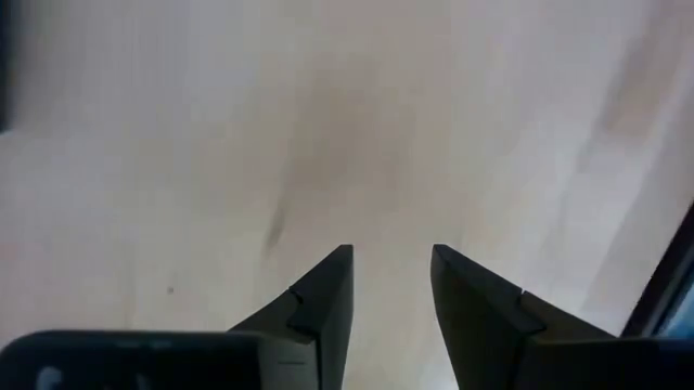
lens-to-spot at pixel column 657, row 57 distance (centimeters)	18.1
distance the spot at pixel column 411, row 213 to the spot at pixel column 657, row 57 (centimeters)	15.3
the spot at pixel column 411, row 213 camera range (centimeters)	17.5
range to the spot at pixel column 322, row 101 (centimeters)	14.8
